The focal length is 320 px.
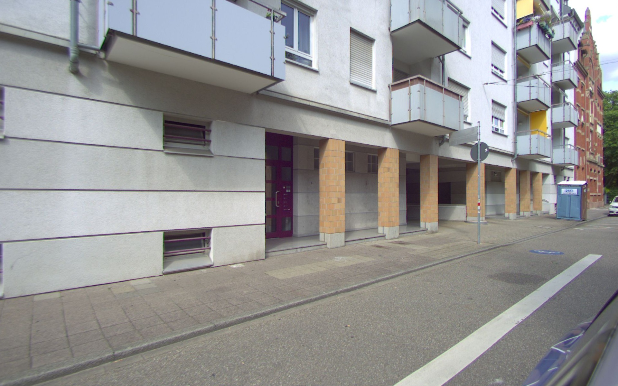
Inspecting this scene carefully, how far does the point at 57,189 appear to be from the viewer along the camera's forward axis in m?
4.72

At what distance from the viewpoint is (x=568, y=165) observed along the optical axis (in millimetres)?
24469

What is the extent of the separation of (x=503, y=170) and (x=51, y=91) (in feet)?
73.6

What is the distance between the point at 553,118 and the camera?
22.6 meters

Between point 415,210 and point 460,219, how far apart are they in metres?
2.51

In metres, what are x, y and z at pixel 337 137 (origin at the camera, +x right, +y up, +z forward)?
(0.88, 1.34, 8.54)

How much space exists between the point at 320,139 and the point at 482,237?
21.8 feet

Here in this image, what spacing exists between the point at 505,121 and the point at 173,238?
1767cm

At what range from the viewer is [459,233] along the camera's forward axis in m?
11.6

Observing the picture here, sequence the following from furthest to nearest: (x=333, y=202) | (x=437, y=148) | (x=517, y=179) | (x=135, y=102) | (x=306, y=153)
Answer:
(x=517, y=179) > (x=437, y=148) > (x=306, y=153) > (x=333, y=202) > (x=135, y=102)

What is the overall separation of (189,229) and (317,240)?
4278 millimetres

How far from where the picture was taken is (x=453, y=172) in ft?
66.0

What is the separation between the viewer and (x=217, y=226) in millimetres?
6350

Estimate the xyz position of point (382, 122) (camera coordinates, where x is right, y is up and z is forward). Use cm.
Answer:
(237, 196, 976)

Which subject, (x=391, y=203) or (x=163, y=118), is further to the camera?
(x=391, y=203)

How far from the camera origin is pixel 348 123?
8802mm

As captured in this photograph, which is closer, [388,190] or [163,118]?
[163,118]

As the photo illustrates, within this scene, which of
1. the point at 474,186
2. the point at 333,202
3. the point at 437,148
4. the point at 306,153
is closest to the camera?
the point at 333,202

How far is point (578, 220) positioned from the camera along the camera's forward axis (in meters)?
17.0

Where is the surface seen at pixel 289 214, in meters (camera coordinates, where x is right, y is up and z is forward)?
(-0.45, -0.71, 9.43)

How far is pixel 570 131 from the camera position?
26107 mm

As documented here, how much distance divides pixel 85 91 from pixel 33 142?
1022 mm

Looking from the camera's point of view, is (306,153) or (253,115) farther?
(306,153)
